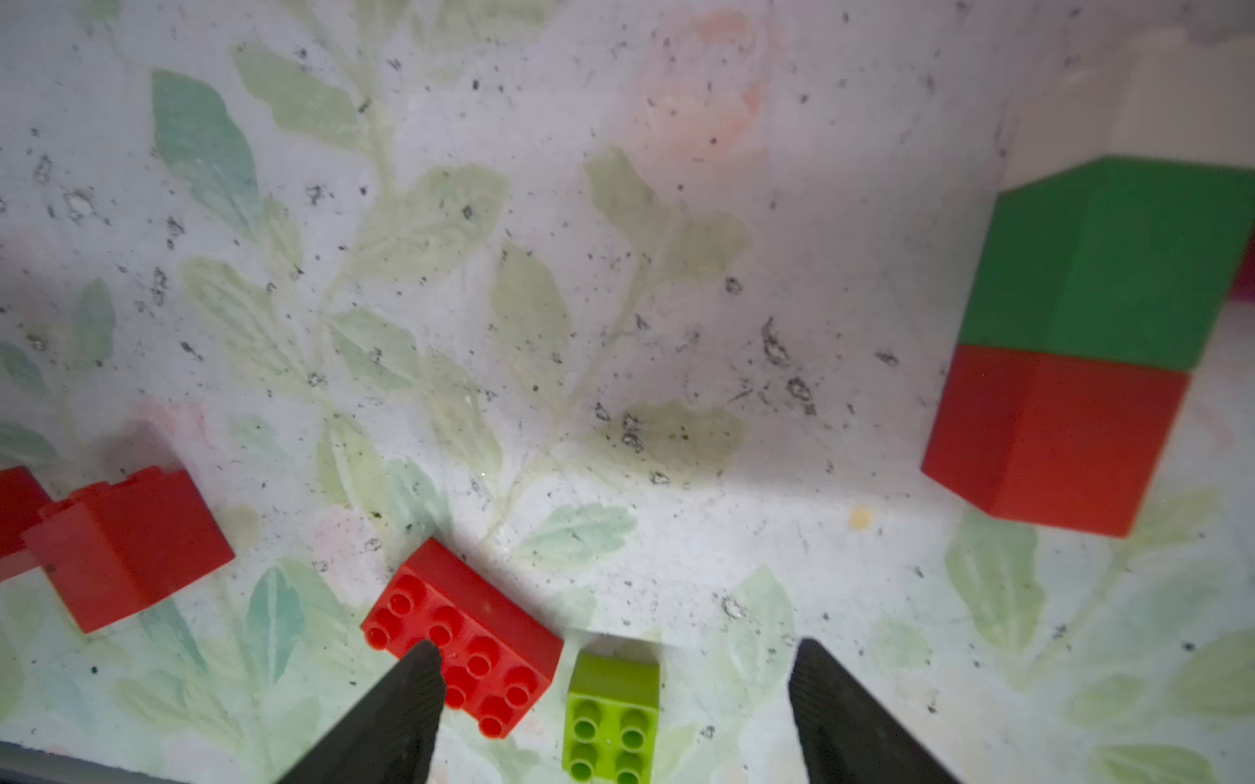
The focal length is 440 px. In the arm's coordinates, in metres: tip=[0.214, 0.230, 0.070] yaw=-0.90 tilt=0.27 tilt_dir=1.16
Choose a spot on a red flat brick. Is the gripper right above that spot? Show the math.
Red flat brick: pixel (463, 632)
Where the gripper would land: (641, 523)
Error right in the picture ~ -0.059 m
Error up in the picture ~ -0.032 m
Picture right, in the arm's axes = (cos(yaw), sin(yaw)) = (cos(-0.90), sin(-0.90)) = (0.622, -0.783)
Picture up, in the arm's axes = (-sin(yaw), cos(yaw)) = (0.783, 0.622)
Move = error right * picture right + error up * picture up = -0.059 * (0.622, -0.783) + (-0.032) * (0.783, 0.622) = (-0.062, 0.026) m
Target = tip + move = (0.214, 0.230) + (-0.062, 0.026) = (0.152, 0.256) m
Distance to move = sqrt((-0.062)**2 + 0.026**2) = 0.067 m
Lined up (within 0.02 m)? 0.067 >= 0.02, so no
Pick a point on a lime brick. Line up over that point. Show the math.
Lime brick: pixel (615, 705)
Where the gripper would land: (641, 523)
Error right in the picture ~ -0.005 m
Error up in the picture ~ -0.053 m
Picture right, in the arm's axes = (cos(yaw), sin(yaw)) = (cos(-0.90), sin(-0.90)) = (0.622, -0.783)
Picture up, in the arm's axes = (-sin(yaw), cos(yaw)) = (0.783, 0.622)
Move = error right * picture right + error up * picture up = -0.005 * (0.622, -0.783) + (-0.053) * (0.783, 0.622) = (-0.045, -0.029) m
Target = tip + move = (0.214, 0.230) + (-0.045, -0.029) = (0.169, 0.201) m
Distance to move = sqrt((-0.045)**2 + (-0.029)**2) = 0.054 m
Lined up to begin with (within 0.02 m)? 0.054 >= 0.02, so no
